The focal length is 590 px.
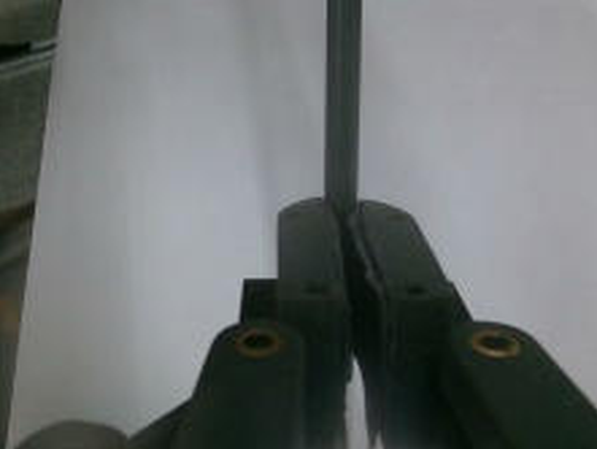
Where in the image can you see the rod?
(341, 52)

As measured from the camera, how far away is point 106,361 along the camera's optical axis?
0.683ft

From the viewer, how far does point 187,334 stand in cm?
20.8

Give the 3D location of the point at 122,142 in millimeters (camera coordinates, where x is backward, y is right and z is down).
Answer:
(-258, -78, -37)

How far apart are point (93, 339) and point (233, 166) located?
8.6 centimetres

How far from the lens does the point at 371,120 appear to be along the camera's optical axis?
23.9cm

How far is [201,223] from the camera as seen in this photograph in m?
0.23

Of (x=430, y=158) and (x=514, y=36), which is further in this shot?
(x=514, y=36)

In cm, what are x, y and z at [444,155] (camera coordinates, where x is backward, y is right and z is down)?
(-22.5, 5.6, -2.6)

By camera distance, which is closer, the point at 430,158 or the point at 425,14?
the point at 430,158

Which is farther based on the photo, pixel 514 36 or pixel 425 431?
pixel 514 36

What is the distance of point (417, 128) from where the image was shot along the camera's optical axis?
0.764 feet

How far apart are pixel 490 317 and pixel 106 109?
189 mm

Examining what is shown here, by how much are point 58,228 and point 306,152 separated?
10.7cm

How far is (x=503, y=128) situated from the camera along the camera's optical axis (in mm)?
225

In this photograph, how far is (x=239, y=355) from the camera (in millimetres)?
66

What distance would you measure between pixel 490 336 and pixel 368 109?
18.2 centimetres

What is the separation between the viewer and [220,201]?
9.20 inches
